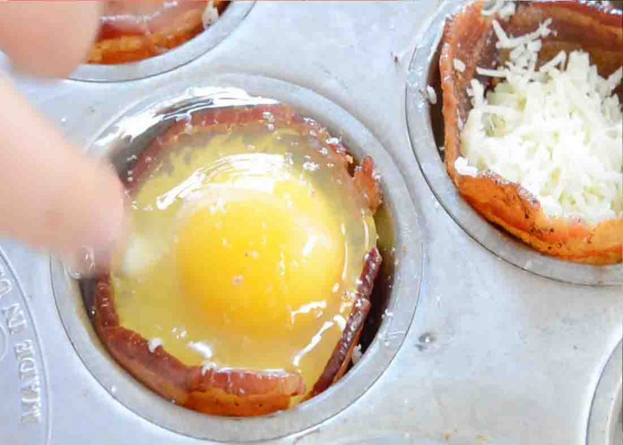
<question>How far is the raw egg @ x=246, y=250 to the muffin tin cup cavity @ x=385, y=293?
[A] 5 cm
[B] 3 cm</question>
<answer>B</answer>
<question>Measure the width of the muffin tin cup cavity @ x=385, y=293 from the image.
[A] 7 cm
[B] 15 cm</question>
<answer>A</answer>
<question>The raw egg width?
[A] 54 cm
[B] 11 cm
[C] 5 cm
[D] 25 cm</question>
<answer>C</answer>
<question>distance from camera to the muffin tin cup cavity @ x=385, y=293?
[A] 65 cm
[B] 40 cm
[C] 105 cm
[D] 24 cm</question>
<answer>D</answer>
